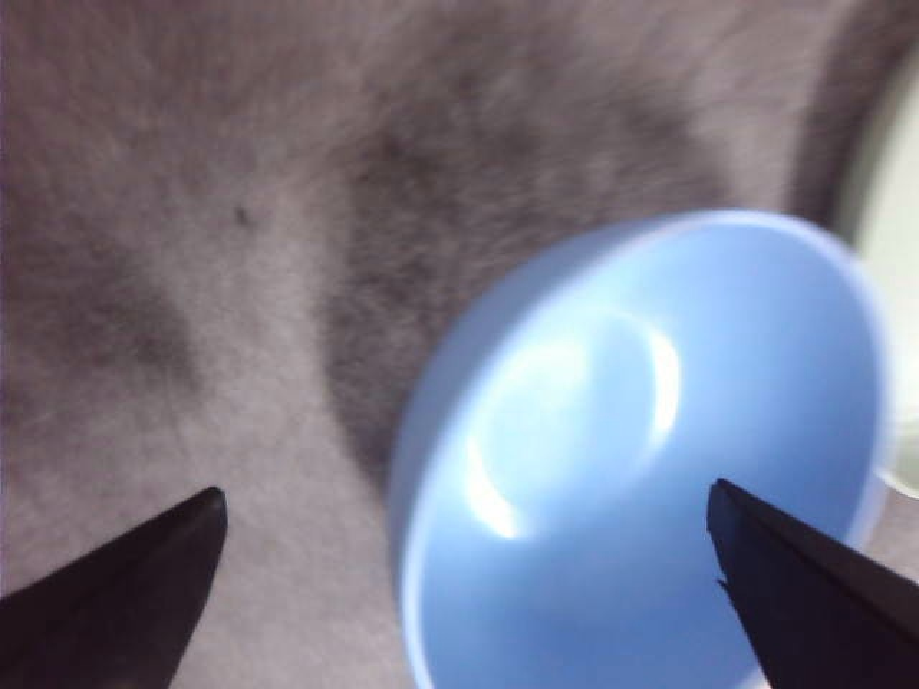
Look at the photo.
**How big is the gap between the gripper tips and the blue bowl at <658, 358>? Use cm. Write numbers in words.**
Nine centimetres

